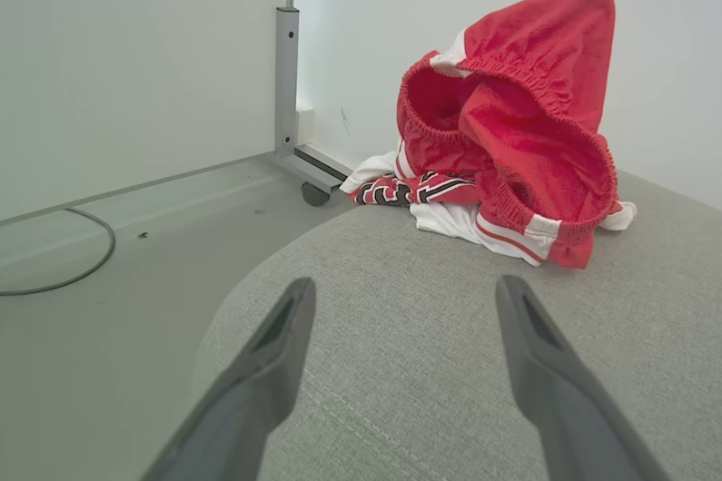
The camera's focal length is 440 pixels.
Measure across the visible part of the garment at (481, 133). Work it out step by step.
Real span ≈ 15.8 cm
Edge pixels: (470, 26), (495, 251)
Span in pixels = √((495 - 470)² + (251 - 26)²) = 226 px
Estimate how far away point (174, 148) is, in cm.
82.9
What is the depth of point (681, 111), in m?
0.626
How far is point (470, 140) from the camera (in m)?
0.308
